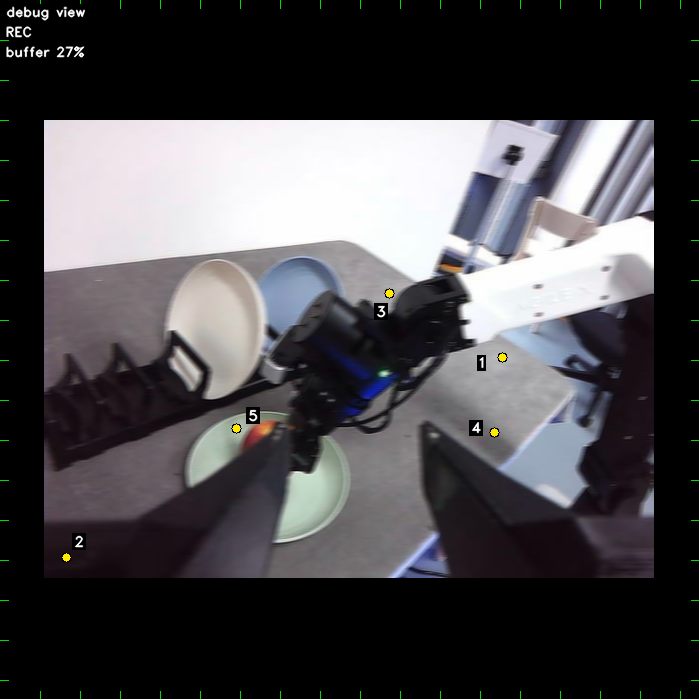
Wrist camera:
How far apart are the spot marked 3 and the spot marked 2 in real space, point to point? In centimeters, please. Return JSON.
{"answer_cm": 105.8}
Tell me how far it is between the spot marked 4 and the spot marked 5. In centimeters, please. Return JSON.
{"answer_cm": 43.6}
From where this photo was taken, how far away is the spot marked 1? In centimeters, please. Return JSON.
{"answer_cm": 97.4}
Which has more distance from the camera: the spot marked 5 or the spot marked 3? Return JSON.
{"answer": "spot marked 3"}
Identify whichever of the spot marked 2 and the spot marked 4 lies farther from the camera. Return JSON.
{"answer": "spot marked 4"}
